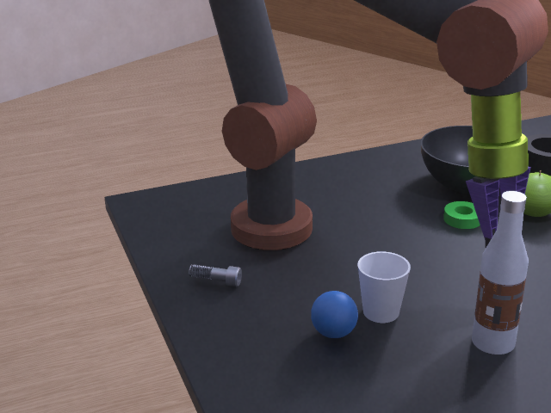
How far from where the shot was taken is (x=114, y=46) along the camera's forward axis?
486.8 centimetres

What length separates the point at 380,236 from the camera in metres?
1.42

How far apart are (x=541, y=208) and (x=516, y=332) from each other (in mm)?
371

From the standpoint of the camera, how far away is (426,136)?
62.72 inches

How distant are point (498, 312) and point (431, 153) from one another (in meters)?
0.57

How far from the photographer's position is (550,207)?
1432mm

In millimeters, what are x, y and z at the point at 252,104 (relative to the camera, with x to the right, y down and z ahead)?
(-36, -160, 1283)

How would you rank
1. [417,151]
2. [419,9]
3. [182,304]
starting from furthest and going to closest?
1. [417,151]
2. [182,304]
3. [419,9]

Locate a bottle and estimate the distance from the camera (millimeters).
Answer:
(502, 280), 1074 millimeters

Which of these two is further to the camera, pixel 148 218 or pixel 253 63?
pixel 148 218

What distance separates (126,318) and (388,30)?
290.5cm

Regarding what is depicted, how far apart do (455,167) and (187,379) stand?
656 mm

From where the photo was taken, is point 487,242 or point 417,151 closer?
point 487,242

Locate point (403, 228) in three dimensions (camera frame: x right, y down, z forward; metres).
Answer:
(0.225, 0.039, 1.438)

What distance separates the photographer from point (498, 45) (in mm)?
1025

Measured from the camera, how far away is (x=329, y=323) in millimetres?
1130

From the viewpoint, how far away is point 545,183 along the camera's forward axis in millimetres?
1427

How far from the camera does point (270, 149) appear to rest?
128.4cm
